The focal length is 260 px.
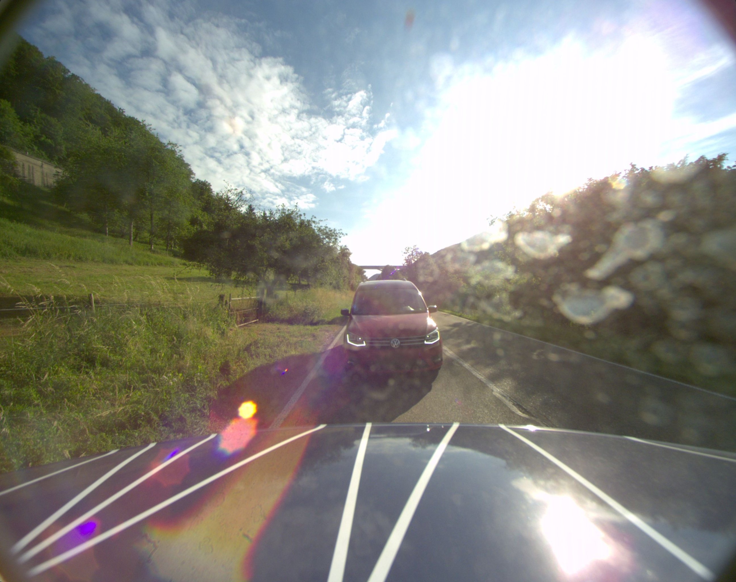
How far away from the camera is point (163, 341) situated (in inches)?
221

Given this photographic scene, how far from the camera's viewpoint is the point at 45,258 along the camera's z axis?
792 inches

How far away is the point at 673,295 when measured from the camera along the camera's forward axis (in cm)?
807

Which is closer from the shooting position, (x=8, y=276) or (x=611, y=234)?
(x=611, y=234)

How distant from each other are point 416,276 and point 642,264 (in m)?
41.8

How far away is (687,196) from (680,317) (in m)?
3.84

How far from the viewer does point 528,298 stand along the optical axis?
602 inches

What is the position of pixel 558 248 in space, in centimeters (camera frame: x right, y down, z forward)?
(794, -188, 1083)

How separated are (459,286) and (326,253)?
43.7ft

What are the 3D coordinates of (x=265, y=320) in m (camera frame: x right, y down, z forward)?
(-5.19, 1.33, 12.87)

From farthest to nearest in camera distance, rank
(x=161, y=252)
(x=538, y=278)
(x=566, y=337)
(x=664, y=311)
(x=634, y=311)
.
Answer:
(x=161, y=252) > (x=538, y=278) > (x=634, y=311) > (x=664, y=311) > (x=566, y=337)

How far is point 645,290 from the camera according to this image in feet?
29.8

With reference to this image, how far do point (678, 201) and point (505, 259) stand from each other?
12335mm

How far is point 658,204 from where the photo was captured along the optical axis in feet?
29.5

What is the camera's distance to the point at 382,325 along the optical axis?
15.9ft

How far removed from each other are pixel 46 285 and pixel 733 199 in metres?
29.5

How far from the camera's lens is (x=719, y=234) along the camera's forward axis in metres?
7.46

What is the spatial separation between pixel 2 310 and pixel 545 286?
20.1 metres

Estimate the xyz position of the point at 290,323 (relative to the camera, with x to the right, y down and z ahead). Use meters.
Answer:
(-3.97, 1.49, 12.97)

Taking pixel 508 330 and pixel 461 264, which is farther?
pixel 461 264

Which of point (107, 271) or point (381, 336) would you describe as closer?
point (381, 336)

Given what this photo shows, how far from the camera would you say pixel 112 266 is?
81.1 feet

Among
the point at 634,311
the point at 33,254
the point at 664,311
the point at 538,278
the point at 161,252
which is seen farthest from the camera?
the point at 161,252
